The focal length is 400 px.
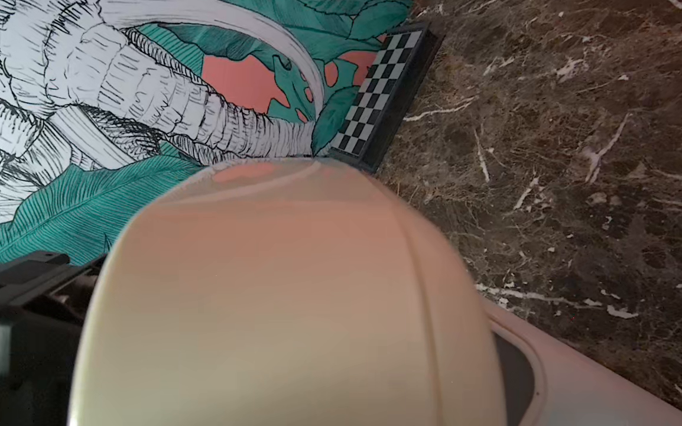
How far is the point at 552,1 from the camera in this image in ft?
1.782

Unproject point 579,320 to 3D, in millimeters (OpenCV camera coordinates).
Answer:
(206, 88, 386)

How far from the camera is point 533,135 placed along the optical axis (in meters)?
0.491

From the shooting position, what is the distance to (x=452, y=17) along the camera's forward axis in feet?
2.275

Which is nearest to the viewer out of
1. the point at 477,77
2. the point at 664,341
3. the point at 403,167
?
the point at 664,341

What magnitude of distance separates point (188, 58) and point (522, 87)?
0.535 metres

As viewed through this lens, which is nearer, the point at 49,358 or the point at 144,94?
the point at 49,358

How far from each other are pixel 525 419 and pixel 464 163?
43.6cm

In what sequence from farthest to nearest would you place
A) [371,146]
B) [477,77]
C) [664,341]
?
[371,146] → [477,77] → [664,341]

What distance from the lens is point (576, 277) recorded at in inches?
15.73

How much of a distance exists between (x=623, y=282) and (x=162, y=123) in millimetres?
680

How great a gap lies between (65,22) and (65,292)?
65.4 centimetres

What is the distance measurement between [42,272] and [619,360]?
0.406 meters

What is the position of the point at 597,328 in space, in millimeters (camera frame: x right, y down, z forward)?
(213, 91, 373)

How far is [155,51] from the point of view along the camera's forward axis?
0.657 metres

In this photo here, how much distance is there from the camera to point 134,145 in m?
0.677

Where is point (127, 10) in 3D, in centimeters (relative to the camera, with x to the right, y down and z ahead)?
(-36.2, -31.9, 62.1)

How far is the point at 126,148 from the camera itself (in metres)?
0.673

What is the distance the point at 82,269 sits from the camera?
0.474 ft

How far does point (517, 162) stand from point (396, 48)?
338mm

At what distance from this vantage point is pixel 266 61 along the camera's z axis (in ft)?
2.477

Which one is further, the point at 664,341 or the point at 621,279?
the point at 621,279

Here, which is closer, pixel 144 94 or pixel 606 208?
pixel 606 208
